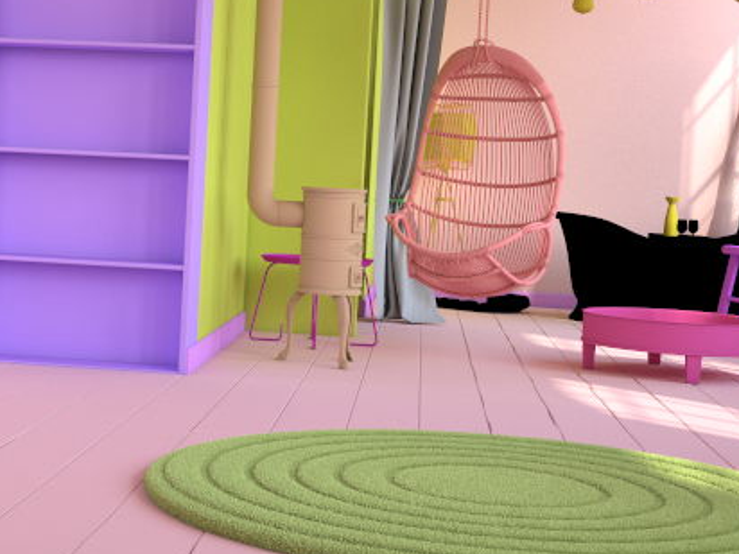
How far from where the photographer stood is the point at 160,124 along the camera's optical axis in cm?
693

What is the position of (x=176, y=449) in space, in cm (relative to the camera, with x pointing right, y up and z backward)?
(-60, -53, -492)

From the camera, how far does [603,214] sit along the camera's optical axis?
12.1m

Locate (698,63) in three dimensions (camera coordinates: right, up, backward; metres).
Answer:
(2.40, 1.58, -12.00)

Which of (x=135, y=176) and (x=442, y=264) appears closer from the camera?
(x=135, y=176)

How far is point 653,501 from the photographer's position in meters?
4.35

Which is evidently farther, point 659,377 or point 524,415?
point 659,377

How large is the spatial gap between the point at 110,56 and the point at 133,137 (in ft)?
1.22

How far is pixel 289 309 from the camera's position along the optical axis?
7.52m

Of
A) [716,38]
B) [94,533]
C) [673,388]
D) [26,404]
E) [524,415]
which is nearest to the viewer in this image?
[94,533]

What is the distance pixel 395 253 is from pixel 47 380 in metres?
4.12

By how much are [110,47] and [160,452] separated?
8.18 ft

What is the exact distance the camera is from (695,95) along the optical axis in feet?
39.4

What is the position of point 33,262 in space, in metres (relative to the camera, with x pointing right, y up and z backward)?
(-1.50, 0.06, -6.99)

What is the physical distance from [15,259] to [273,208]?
51.3 inches

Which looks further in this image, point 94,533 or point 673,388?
point 673,388

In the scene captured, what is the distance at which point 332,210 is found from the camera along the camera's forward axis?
7363mm

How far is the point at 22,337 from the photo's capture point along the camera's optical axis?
7.01m

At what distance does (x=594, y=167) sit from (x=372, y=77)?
2.54 m

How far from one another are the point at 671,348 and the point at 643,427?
1590 mm

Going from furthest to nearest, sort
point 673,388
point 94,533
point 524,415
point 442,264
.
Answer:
point 442,264 → point 673,388 → point 524,415 → point 94,533

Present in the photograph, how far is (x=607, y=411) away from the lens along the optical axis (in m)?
6.48

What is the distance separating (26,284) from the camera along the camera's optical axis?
6.99 meters
